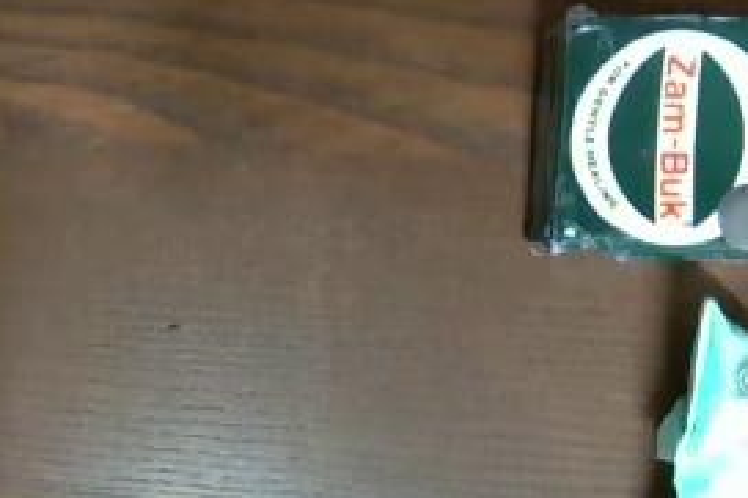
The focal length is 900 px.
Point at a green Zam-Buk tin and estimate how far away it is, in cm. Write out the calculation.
Location: (666, 114)
Endpoints: (659, 256), (673, 17)
Apparent size = √((673 − 659)² + (256 − 17)²) = 239 px
True size ≈ 6.2 cm
Depth = focal length × true size / apparent size = 900 × 6.2 / 239 = 23.3 cm
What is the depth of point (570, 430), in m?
0.266
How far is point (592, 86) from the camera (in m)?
0.232
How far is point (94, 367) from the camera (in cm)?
27.3
